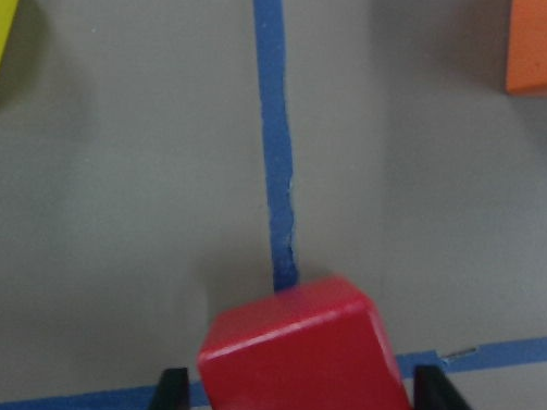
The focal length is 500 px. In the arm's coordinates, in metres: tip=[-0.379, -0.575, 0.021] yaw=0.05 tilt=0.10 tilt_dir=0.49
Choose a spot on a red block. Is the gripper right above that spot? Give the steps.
Red block: pixel (303, 385)
Going straight down, the gripper lands at: (298, 389)
Gap right in the picture ≈ -0.003 m
Gap up in the picture ≈ 0.013 m
Picture right, in the arm's axes = (cos(yaw), sin(yaw)) = (cos(0.05), sin(0.05)) = (0.999, 0.050)
Picture up, in the arm's axes = (-sin(yaw), cos(yaw)) = (-0.050, 0.999)
Move = gap right · picture right + gap up · picture up = -0.003 · (0.999, 0.050) + 0.013 · (-0.050, 0.999) = (-0.004, 0.013) m
Target = tip + move = (-0.379, -0.575) + (-0.004, 0.013) = (-0.383, -0.562) m
Length of the move = √((-0.004)² + 0.013²) = 0.014 m
Lined up (within 0.02 m)? 0.014 < 0.02, so yes
